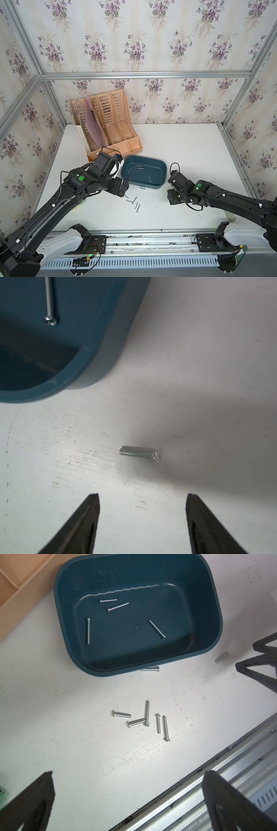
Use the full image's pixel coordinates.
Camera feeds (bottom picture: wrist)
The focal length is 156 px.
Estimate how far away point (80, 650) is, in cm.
27.1
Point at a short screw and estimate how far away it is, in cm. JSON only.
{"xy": [221, 657], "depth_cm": 31.7}
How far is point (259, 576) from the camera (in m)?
0.34
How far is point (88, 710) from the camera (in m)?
0.27
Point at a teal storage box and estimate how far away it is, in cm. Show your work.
Location: (215, 616)
Edges: (60, 623), (215, 590)
Size in the image = sqrt((215 - 60)**2 + (623 - 590)**2) = 158 px
Physical size ~ 25.1 cm
Depth = focal length * physical size / size in the image = 156 * 25.1 / 158 = 24.8 cm
